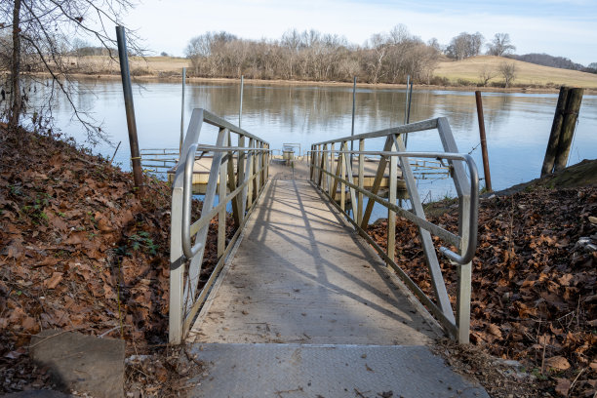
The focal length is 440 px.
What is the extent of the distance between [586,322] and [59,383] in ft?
9.27

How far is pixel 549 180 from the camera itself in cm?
669

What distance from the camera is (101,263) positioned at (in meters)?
3.44

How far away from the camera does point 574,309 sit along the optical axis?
2854mm

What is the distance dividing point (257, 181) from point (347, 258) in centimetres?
395

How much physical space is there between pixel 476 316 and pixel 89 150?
19.4 feet

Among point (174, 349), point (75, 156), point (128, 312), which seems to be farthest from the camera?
point (75, 156)

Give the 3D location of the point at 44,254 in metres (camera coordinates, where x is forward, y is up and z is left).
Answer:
(3.02, -0.38, 1.74)

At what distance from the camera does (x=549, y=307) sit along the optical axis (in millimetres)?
3002

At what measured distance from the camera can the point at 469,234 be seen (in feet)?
6.80

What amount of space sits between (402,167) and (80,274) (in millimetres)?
2401

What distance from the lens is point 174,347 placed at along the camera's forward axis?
2105 mm

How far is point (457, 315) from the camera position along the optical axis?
2.28 m

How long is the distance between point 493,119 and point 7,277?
2390 inches

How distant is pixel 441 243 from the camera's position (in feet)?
17.8

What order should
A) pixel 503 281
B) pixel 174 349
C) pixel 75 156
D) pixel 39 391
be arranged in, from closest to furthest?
1. pixel 39 391
2. pixel 174 349
3. pixel 503 281
4. pixel 75 156

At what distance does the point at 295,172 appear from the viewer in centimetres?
2739

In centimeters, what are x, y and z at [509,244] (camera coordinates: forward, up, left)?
(420, -43, -202)

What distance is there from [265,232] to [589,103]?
258 feet

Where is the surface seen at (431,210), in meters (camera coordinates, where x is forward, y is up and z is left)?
(8.66, -0.22, -2.62)

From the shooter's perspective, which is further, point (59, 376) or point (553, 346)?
point (553, 346)

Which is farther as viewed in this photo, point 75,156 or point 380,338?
point 75,156

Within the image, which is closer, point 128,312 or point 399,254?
point 128,312
